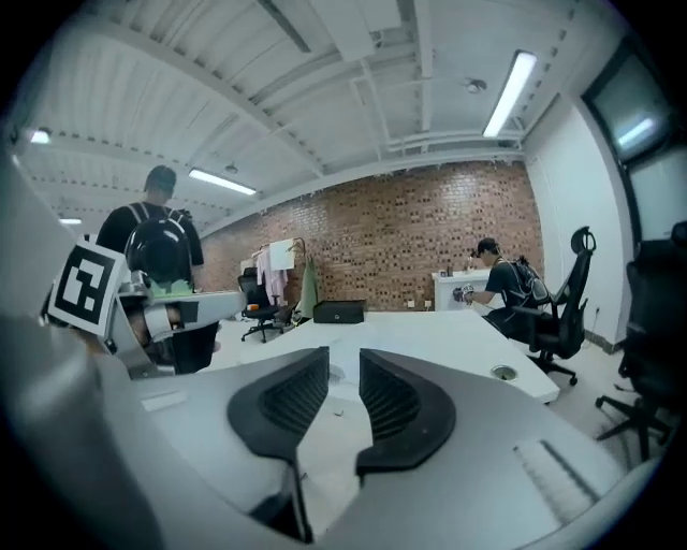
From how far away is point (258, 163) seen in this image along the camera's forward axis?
227.3 cm

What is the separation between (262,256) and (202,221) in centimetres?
372.8

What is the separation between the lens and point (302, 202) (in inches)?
113.75

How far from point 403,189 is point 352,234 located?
1.043 meters

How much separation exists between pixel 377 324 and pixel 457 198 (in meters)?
2.319

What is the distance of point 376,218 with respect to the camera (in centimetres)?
238.3

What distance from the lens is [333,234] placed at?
8.752ft

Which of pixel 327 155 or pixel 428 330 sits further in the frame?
pixel 327 155

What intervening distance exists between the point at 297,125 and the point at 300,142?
13.26 inches

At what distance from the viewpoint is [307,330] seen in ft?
2.155

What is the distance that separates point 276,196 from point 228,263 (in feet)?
7.829

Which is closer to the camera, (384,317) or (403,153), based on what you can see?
(384,317)

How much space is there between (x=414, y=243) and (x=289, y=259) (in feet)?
6.333

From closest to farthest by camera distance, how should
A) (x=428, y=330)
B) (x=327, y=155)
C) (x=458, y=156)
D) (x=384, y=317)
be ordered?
(x=428, y=330)
(x=384, y=317)
(x=458, y=156)
(x=327, y=155)

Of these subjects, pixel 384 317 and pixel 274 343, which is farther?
pixel 384 317

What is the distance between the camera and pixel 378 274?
240.7 centimetres

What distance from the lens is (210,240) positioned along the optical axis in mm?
4313

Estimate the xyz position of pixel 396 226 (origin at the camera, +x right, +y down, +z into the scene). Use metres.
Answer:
(0.791, -0.624, 2.275)

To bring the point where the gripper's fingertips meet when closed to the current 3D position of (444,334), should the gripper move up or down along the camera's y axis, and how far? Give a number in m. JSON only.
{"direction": "down", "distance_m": 0.171}

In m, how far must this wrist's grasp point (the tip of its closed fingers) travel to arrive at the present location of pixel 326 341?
0.481

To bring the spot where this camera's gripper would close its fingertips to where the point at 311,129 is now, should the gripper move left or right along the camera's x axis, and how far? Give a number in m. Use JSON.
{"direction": "left", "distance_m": 0.413}

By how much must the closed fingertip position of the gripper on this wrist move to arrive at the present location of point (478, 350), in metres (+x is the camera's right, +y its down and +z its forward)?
(0.373, 0.170, 0.227)

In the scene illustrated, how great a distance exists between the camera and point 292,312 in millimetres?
2470

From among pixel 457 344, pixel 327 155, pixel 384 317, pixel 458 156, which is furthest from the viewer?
pixel 327 155

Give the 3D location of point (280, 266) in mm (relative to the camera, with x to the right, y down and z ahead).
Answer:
(-1036, -25, 2589)

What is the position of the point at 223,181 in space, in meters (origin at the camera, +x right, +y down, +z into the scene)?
(-1.777, -1.305, 1.916)

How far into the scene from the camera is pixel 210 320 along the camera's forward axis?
113 mm
